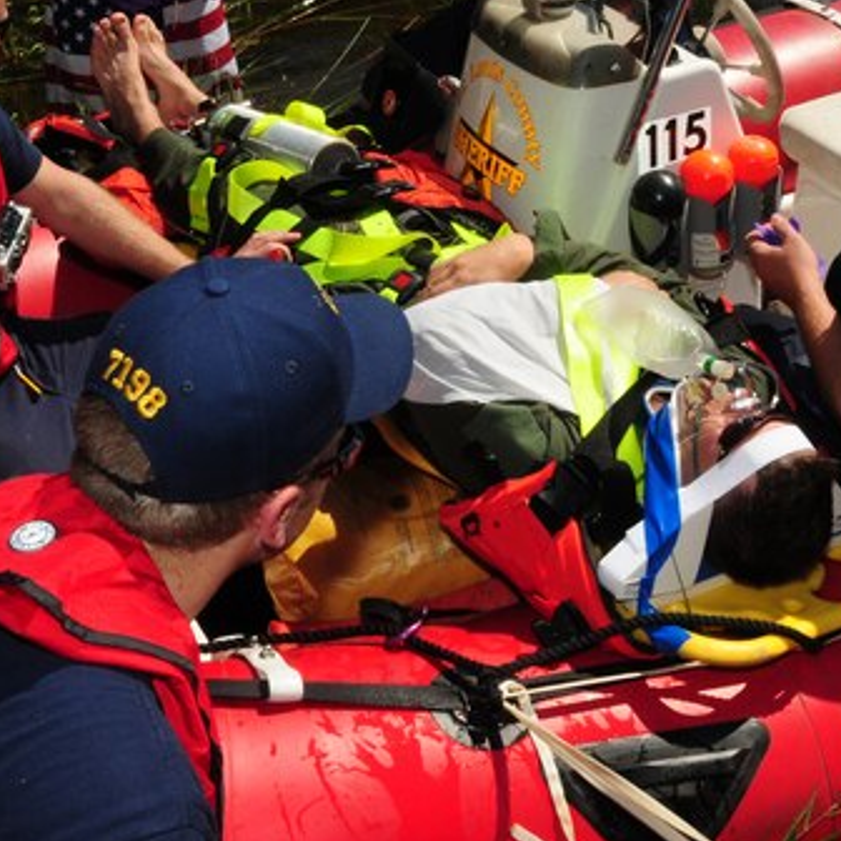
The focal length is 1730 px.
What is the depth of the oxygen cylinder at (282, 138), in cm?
342.8
